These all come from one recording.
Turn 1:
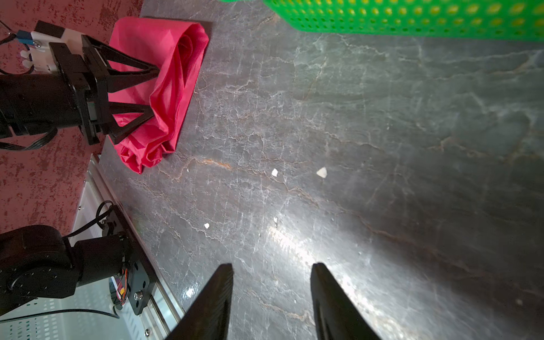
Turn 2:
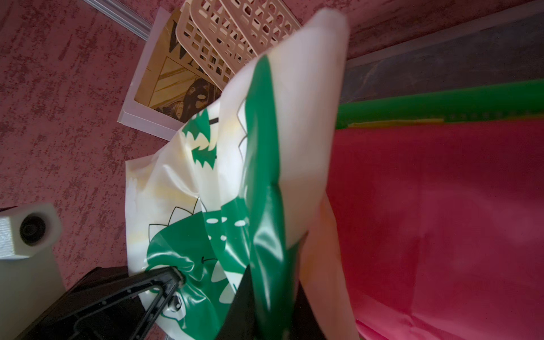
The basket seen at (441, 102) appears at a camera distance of 19.2 cm.
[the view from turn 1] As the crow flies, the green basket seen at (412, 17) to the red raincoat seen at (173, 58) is 26.8 cm.
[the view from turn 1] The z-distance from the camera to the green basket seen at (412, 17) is 12.0 cm.
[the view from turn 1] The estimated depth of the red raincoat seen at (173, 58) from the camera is 26.1 cm.
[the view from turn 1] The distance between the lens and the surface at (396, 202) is 13.7 cm.
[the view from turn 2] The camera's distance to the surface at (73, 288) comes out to 14.6 cm.
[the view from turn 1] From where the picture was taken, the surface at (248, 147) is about 21.8 cm away.
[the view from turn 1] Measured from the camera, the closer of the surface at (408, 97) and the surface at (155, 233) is the surface at (408, 97).
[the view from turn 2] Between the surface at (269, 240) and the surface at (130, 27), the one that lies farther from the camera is the surface at (130, 27).
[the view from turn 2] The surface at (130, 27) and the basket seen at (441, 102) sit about 68.2 cm from each other.
